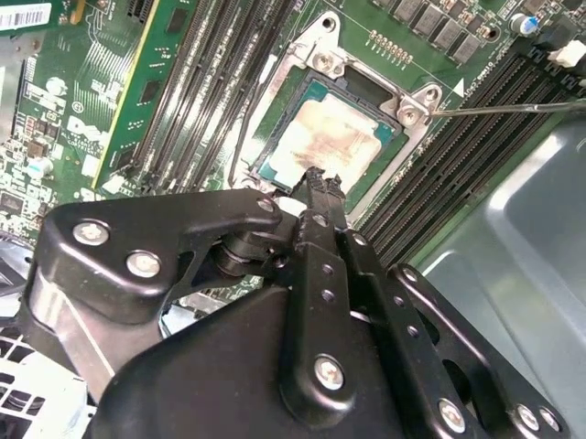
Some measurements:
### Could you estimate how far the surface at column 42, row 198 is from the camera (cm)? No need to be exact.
Its depth is about 20 centimeters.

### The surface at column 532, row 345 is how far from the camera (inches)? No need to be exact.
The depth is 6 inches.

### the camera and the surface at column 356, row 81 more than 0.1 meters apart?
yes

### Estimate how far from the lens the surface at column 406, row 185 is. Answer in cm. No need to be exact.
It's about 19 centimeters away.

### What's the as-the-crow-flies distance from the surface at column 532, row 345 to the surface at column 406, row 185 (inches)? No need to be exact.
Around 3 inches.

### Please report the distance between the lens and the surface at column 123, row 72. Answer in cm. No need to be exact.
16 centimeters, roughly.

